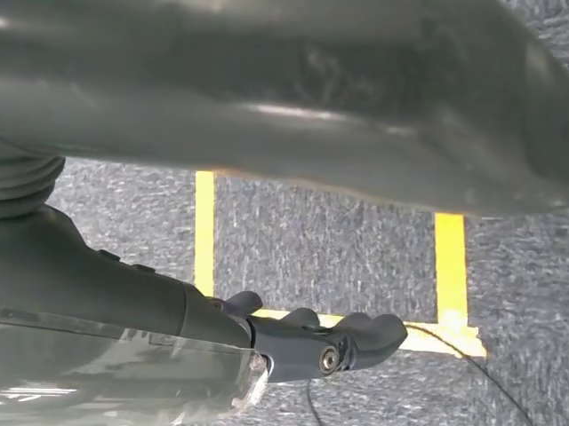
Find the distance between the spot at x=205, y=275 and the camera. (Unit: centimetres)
74.9 centimetres
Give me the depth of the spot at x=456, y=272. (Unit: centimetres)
54.9 centimetres
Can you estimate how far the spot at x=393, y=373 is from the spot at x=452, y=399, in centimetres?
9.0 centimetres
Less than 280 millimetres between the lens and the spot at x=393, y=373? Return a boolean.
false
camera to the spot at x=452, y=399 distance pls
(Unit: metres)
0.541 metres
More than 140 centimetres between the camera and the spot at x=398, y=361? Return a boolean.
false
